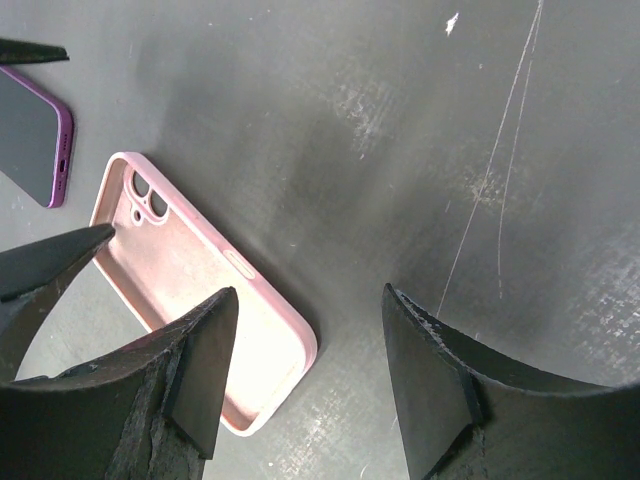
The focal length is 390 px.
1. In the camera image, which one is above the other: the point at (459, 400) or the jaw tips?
The jaw tips appear above the point at (459, 400) in the camera image.
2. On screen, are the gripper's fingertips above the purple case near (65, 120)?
No.
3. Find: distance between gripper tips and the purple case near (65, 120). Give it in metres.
0.20m.
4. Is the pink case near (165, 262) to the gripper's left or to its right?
Pretty sure it's left.
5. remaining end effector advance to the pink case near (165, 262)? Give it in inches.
2in.
